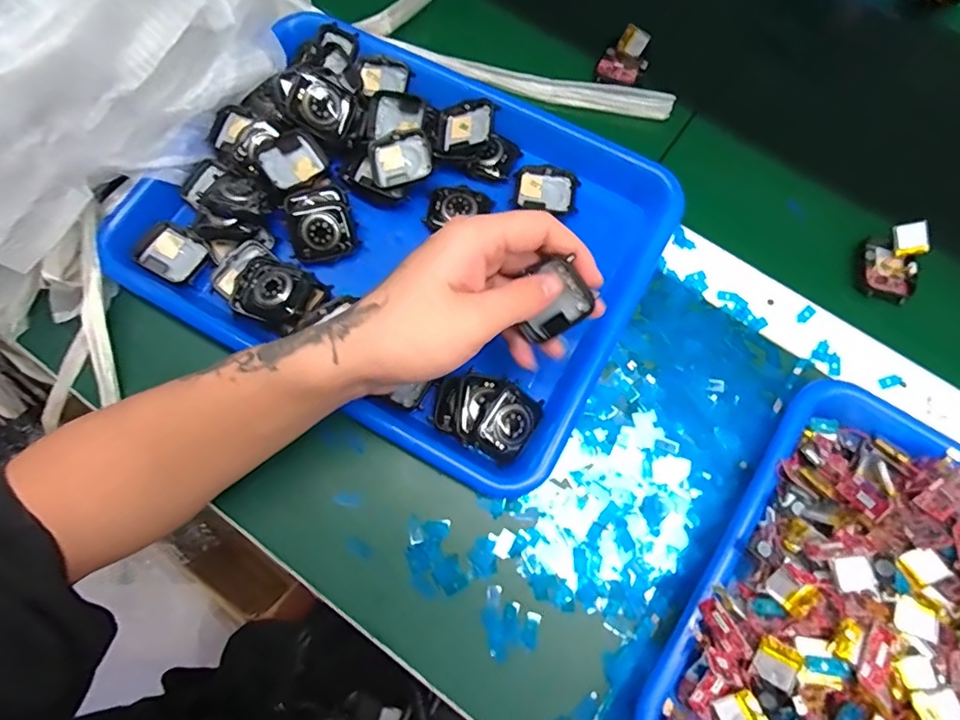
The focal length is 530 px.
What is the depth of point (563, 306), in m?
0.276
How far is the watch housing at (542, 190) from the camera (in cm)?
38.4
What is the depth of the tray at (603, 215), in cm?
35.9
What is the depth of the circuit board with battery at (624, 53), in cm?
41.5
